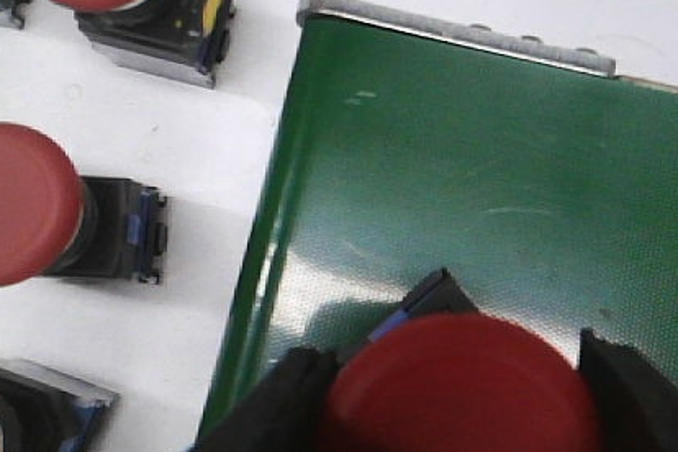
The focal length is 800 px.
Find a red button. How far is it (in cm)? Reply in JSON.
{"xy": [2, 182], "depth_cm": 18.3}
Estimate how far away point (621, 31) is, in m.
0.28
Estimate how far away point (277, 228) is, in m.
0.19
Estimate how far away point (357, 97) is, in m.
0.20
